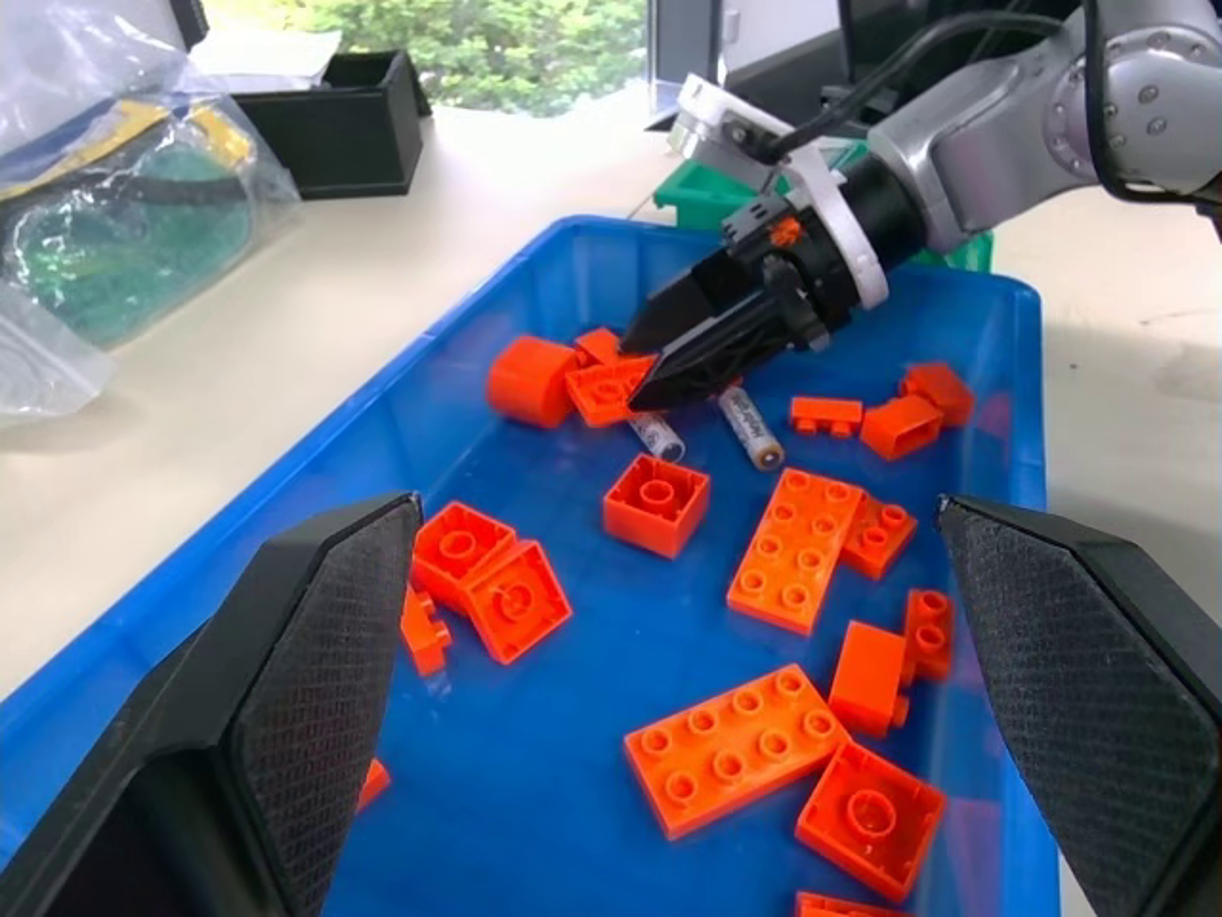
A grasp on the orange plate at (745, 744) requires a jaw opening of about 3.0 centimeters.
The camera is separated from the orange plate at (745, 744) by 21.2 centimeters.
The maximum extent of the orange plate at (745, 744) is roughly 5.8 centimeters.
